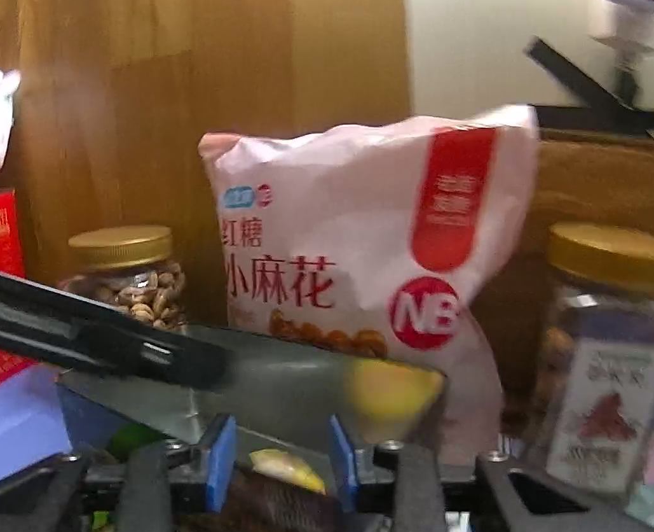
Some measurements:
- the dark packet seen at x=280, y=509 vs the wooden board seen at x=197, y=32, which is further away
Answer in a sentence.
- Between the wooden board seen at x=197, y=32 and the dark packet seen at x=280, y=509, the one that lies farther from the camera is the wooden board.
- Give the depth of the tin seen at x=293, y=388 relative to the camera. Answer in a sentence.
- The camera sees the tin seen at x=293, y=388 at a depth of 9.9 inches.
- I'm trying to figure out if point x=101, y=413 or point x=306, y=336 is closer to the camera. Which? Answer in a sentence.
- Of point x=101, y=413 and point x=306, y=336, the camera is closer to point x=101, y=413.
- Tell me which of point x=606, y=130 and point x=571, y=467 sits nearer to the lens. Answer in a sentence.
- Measured from the camera, the closer of point x=606, y=130 and point x=571, y=467 is point x=571, y=467.
